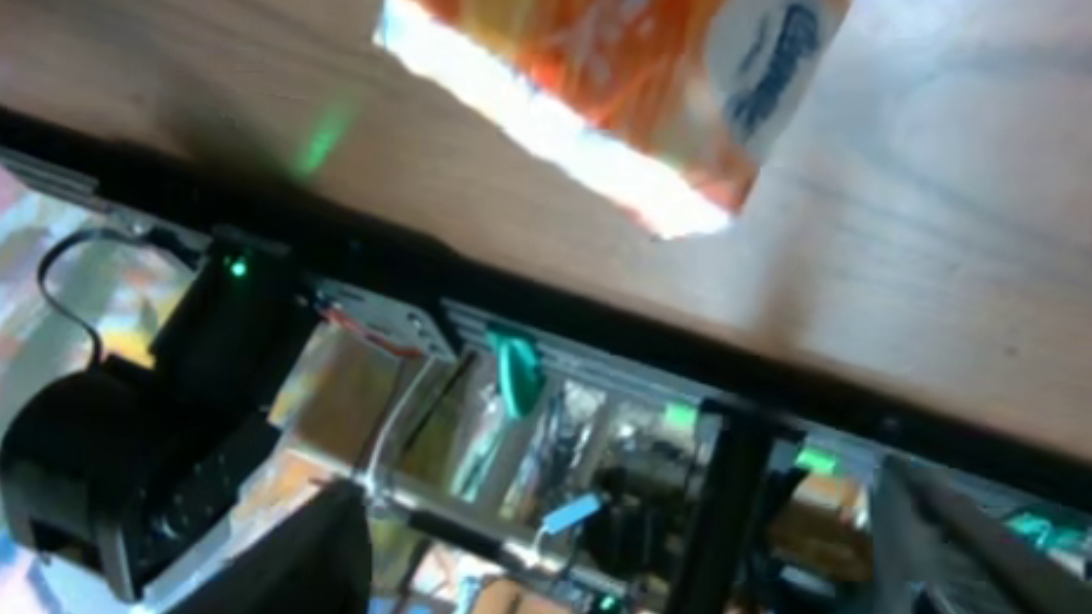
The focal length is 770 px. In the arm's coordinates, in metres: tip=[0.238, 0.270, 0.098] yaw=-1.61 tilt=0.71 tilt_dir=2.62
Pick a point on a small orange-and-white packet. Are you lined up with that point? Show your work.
Small orange-and-white packet: at (610, 27)
Going straight down, the gripper lands at: (732, 187)
Error right in the image ≈ -0.025 m
Error up in the image ≈ 0.015 m
Image right, in the arm's axes = (cos(yaw), sin(yaw)) = (cos(-1.61), sin(-1.61)) = (-0.039, -0.999)
Image up, in the arm's axes = (-sin(yaw), cos(yaw)) = (0.999, -0.039)
Move = error right · image right + error up · image up = -0.025 · (-0.039, -0.999) + 0.015 · (0.999, -0.039) = (0.016, 0.024) m
New position = tip + move = (0.238, 0.270) + (0.016, 0.024) = (0.254, 0.294) m
Length of the move = √(0.016² + 0.024²) = 0.029 m
Lined up (within 0.02 m)? 0.029 ≥ 0.02, so no
